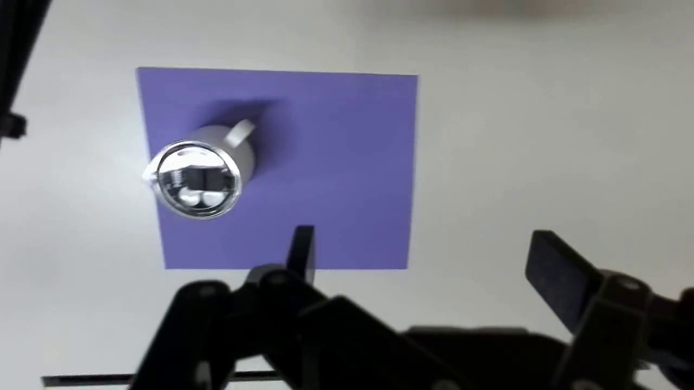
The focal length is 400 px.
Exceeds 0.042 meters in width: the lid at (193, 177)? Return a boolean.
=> True
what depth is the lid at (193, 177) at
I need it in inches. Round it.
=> 16 inches.
